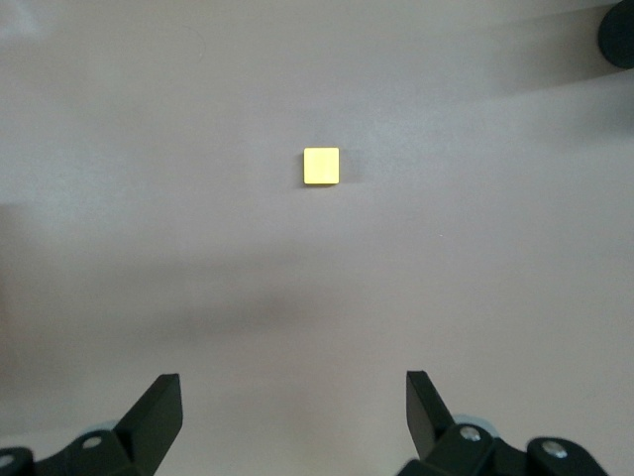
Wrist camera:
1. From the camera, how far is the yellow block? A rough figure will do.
555 millimetres
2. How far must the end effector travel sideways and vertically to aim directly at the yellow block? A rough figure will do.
Right 16 millimetres; up 127 millimetres
